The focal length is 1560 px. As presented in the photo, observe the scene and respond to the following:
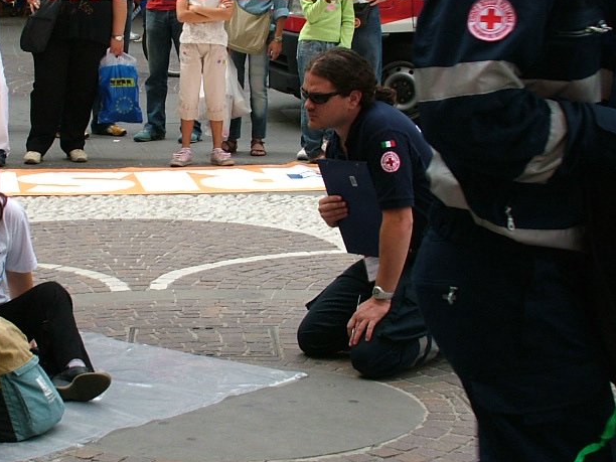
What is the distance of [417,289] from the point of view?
10.8ft

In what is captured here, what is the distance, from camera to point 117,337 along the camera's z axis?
689 centimetres

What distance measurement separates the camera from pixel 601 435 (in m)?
3.08

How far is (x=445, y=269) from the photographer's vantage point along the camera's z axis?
3212mm

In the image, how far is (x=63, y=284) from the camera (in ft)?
26.5

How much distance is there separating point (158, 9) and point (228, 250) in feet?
14.5

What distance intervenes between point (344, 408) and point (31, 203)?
4861 mm

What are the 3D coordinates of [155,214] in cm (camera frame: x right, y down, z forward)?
(-99, -10, 1011)

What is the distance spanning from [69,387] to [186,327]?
4.68ft

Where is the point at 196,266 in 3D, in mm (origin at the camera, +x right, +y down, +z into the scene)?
(-612, 194, 8596)

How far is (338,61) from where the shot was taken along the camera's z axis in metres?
6.18

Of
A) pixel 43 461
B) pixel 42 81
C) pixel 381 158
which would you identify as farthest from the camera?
pixel 42 81

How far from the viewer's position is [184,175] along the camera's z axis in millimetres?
11567

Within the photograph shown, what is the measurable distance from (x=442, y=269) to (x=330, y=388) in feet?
9.91

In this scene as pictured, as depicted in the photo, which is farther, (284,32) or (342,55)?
(284,32)

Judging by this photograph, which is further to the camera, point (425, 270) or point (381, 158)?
point (381, 158)

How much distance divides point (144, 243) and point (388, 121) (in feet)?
10.7

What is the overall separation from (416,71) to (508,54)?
0.28 metres

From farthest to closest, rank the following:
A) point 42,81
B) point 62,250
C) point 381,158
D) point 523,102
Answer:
point 42,81 > point 62,250 > point 381,158 > point 523,102

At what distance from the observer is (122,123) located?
541 inches

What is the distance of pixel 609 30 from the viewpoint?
321cm

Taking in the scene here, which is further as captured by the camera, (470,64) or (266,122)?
(266,122)

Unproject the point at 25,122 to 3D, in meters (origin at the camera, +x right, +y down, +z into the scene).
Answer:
(-2.57, -0.99, 14.11)
